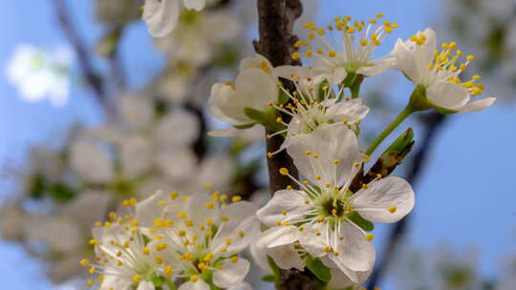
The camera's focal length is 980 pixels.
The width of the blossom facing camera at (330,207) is 2.2 cm.
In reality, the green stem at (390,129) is 0.1 cm wide.
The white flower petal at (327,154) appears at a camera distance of 14.7 cm.
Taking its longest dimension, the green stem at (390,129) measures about 1.1 cm.
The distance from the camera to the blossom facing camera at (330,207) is 15.5 cm.
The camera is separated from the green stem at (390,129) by 15.2 cm.
